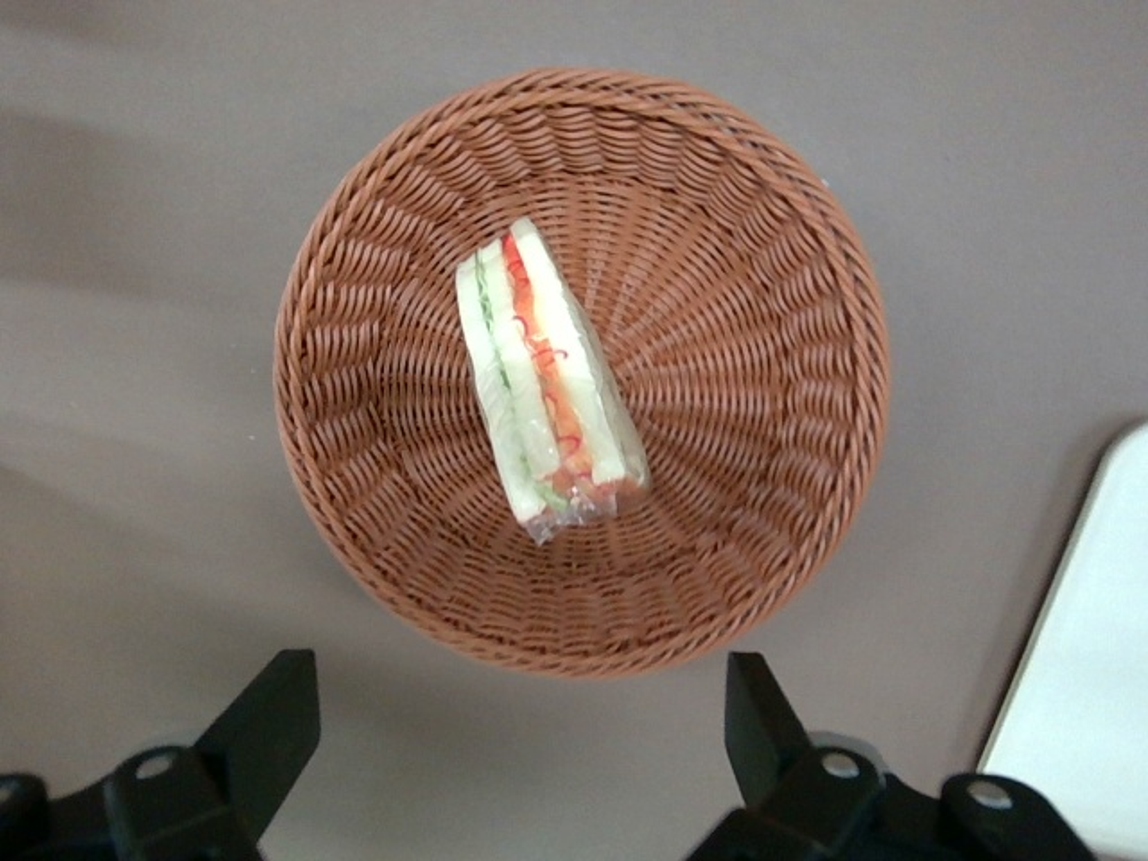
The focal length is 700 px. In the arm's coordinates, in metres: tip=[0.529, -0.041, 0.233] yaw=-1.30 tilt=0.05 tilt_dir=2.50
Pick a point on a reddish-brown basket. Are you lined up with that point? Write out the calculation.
Reddish-brown basket: pixel (711, 259)
Going straight down, the gripper lands at: (556, 526)
Offset right in the image ≈ 0.072 m
Offset up in the image ≈ 0.103 m
Image right, in the arm's axes = (cos(yaw), sin(yaw)) = (cos(-1.30), sin(-1.30)) = (0.267, -0.964)
Image up, in the arm's axes = (-sin(yaw), cos(yaw)) = (0.964, 0.267)
Move = offset right · image right + offset up · image up = 0.072 · (0.267, -0.964) + 0.103 · (0.964, 0.267) = (0.119, -0.042) m
New position = tip + move = (0.529, -0.041) + (0.119, -0.042) = (0.648, -0.083) m
Length of the move = √(0.119² + (-0.042)²) = 0.126 m
Lined up (within 0.02 m)? 0.126 ≥ 0.02, so no
